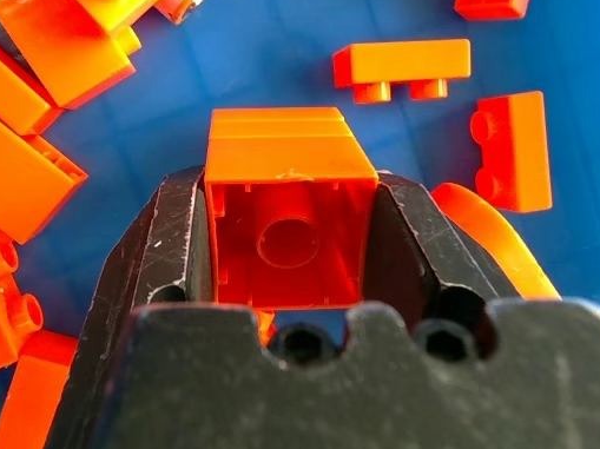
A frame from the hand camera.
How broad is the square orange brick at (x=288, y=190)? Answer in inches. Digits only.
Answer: 1.2
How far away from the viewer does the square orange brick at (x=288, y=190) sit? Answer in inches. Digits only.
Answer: 3.6
